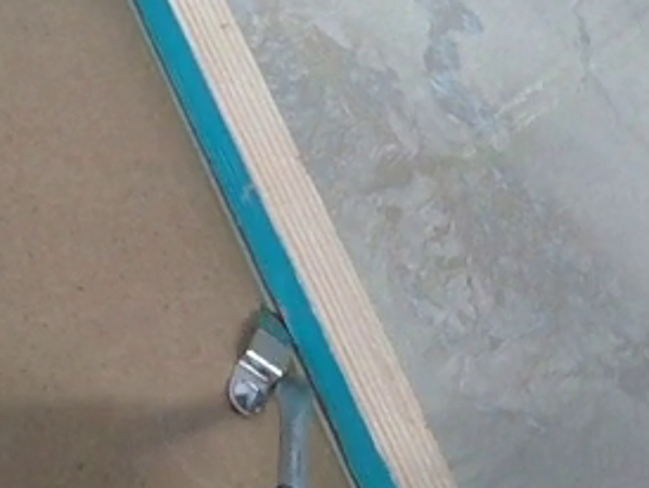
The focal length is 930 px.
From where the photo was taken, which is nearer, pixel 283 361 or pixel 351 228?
pixel 283 361

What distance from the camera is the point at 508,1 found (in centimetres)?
31.7

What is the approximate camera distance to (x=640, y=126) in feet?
1.11

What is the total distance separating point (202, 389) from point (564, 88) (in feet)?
0.65

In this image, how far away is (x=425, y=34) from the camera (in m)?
0.27

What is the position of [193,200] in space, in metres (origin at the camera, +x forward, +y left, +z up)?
(0.182, 0.026, 0.008)

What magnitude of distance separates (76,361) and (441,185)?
122 mm

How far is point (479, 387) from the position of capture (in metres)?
0.21

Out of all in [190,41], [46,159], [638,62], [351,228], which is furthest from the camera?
[638,62]

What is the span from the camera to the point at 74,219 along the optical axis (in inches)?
6.33

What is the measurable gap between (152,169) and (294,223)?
29 mm

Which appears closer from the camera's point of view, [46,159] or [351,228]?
[46,159]

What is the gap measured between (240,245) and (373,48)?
0.09 m

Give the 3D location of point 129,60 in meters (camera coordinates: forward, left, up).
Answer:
(0.189, 0.040, 0.037)

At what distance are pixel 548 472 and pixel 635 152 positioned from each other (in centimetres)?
15.0

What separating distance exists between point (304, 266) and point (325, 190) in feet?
0.12

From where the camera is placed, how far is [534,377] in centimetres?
22.8

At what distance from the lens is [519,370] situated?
8.89 inches

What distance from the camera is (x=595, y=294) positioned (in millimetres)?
266

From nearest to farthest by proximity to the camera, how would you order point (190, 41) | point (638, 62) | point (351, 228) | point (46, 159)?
1. point (46, 159)
2. point (190, 41)
3. point (351, 228)
4. point (638, 62)

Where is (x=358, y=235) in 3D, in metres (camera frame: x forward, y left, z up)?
(0.211, -0.007, 0.001)

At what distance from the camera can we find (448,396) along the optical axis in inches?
8.06

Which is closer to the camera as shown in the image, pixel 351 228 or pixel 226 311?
pixel 226 311
